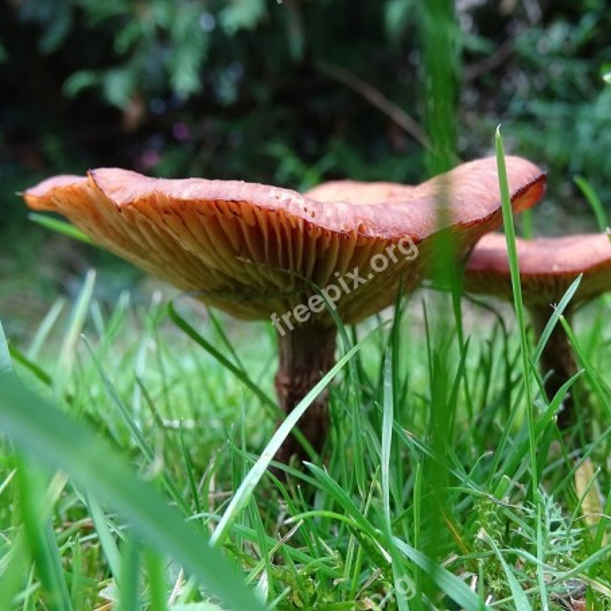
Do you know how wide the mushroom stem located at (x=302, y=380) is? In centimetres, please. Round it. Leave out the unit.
1

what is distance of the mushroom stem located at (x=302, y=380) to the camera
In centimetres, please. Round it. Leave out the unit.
16

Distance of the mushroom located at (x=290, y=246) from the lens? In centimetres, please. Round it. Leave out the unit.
14

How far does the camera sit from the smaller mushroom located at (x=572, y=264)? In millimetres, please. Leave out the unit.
157

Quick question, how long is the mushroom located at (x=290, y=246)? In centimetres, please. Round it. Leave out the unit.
8

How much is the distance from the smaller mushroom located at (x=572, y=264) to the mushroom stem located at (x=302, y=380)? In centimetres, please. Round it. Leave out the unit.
5

